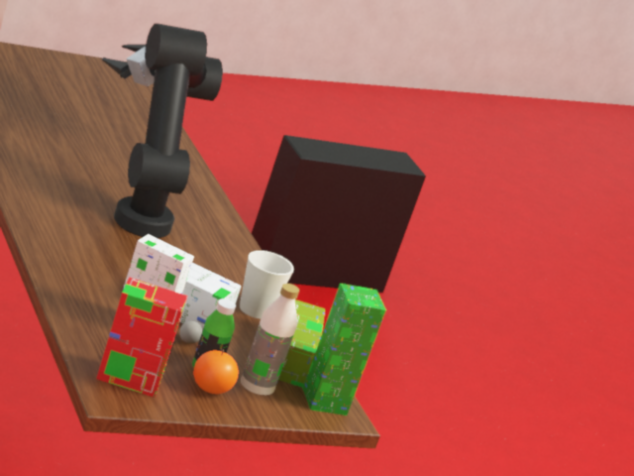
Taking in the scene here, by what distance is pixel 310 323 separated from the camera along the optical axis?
3180 millimetres

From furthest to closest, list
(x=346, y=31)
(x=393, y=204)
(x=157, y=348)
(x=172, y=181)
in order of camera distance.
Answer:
(x=346, y=31) → (x=393, y=204) → (x=172, y=181) → (x=157, y=348)

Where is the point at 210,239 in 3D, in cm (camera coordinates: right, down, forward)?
(-21.2, 0.3, 353.7)

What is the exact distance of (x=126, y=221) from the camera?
135.60 inches

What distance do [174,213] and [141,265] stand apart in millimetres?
530

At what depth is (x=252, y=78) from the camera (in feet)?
21.018

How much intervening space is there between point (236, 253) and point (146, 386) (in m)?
0.641

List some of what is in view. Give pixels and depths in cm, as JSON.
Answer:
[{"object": "bottle", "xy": [271, 343], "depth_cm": 300.7}]

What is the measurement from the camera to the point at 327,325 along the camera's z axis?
10.001ft

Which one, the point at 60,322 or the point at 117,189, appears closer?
the point at 60,322

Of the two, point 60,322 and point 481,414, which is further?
point 481,414

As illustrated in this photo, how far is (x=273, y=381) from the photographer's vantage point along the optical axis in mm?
3048

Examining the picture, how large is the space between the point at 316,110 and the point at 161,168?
2945 mm

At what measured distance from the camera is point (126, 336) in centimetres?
289.1

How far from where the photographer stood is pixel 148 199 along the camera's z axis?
3441 mm

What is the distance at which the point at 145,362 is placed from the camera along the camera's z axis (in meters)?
2.907

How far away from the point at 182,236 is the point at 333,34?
10.282 ft

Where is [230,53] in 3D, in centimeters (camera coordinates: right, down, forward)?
(-30.9, -65.8, 634.1)
